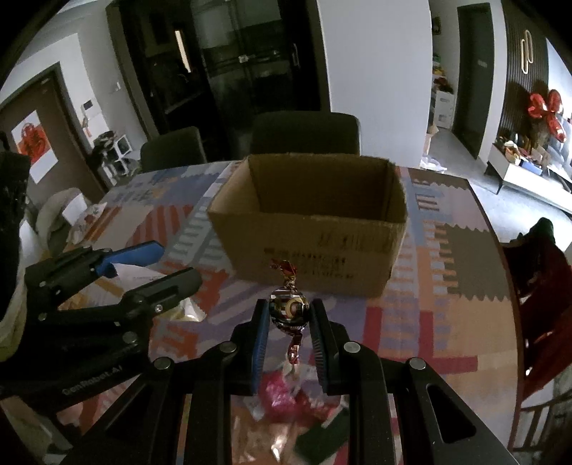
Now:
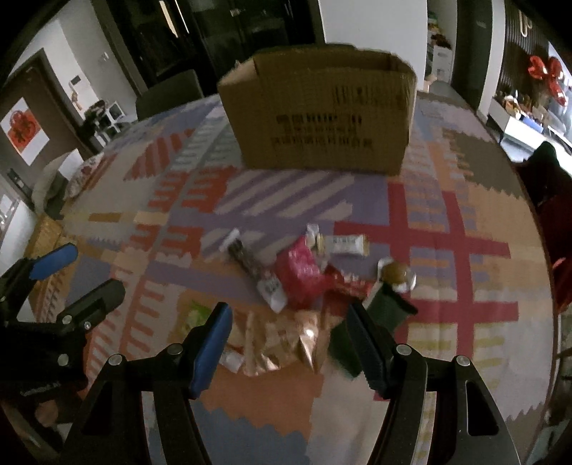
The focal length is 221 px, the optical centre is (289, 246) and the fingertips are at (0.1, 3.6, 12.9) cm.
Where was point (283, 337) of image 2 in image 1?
[259, 443]
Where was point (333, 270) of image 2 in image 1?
[303, 396]
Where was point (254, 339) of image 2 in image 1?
[239, 438]
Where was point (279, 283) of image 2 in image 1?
[259, 401]
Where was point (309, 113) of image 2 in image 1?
[294, 251]
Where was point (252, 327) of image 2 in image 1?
[238, 429]
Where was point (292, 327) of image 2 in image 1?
[266, 437]
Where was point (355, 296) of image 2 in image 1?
[318, 418]
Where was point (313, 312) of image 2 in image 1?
[284, 425]
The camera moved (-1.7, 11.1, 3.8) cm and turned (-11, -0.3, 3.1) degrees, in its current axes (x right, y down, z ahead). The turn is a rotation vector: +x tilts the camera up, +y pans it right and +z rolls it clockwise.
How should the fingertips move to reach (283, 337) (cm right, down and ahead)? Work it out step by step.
In image 1: (259, 443)
Lens distortion: too large to triangulate
Depth by eye ≈ 17.3 cm
Right of the camera ≈ -0.5 cm
Down from the camera ≈ 7.6 cm
Offset = (right, down, depth) − fingertips = (-0.5, 7.6, 17.3) − (0.1, 3.6, 12.9) = (-0.6, 4.0, 4.4) cm
Would the fingertips close on that exact spot? no
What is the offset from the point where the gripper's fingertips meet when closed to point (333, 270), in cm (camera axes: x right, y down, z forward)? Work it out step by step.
In image 1: (303, 396)
Lens distortion: too large to triangulate
Depth by eye ≈ 21.6 cm
Right of the camera = (x − centre x) × depth / focal length = (333 − 289) × 21.6 / 221 = 4.3 cm
Down from the camera = (y − centre y) × depth / focal length = (270 − 246) × 21.6 / 221 = 2.3 cm
Offset = (right, down, depth) − fingertips = (4.3, 2.3, 21.6) − (0.1, 3.6, 12.9) = (4.2, -1.3, 8.7) cm
Would the fingertips close on that exact spot? no
